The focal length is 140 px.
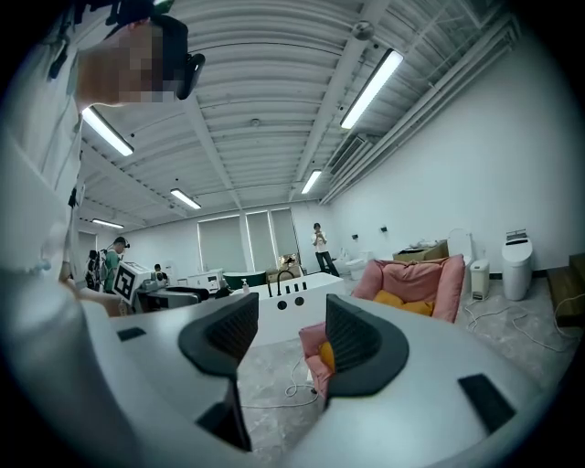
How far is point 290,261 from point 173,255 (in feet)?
12.572

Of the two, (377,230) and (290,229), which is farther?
(290,229)

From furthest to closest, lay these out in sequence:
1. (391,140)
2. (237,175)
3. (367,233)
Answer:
(367,233) → (237,175) → (391,140)

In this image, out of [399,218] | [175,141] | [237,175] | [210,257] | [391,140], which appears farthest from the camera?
[210,257]

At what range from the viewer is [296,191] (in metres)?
4.062

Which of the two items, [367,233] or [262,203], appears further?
[262,203]

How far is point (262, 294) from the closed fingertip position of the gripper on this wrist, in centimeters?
167.4

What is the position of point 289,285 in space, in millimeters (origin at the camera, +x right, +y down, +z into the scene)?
(-41, 686, 1547)

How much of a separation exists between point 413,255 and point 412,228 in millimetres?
943

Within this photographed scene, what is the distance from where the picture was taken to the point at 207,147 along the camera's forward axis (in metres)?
1.670

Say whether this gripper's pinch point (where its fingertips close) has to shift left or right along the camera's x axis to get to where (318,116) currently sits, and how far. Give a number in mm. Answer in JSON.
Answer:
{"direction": "right", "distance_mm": 382}

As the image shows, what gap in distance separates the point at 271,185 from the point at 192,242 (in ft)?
10.275

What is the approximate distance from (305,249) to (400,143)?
3706 millimetres

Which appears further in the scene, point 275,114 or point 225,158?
point 225,158

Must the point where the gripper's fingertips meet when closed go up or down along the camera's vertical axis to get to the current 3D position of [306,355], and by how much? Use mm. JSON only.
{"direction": "down", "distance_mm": 661}

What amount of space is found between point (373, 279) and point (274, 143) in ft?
7.913

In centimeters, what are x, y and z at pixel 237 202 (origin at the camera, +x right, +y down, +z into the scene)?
(-159.3, -71.5, 376.7)

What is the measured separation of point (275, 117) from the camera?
164.3 cm

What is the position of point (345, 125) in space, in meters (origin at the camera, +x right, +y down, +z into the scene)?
(0.719, -1.376, 1.551)

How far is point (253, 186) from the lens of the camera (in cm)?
333.8

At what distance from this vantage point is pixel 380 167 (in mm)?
2573

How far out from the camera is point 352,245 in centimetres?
404.4

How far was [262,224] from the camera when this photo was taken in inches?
172.65

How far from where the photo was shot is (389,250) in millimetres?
2665

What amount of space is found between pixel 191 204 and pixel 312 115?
10.227 feet

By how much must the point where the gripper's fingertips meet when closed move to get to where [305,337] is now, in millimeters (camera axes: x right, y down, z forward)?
(79, 564, 542)

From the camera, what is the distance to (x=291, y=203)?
4609mm
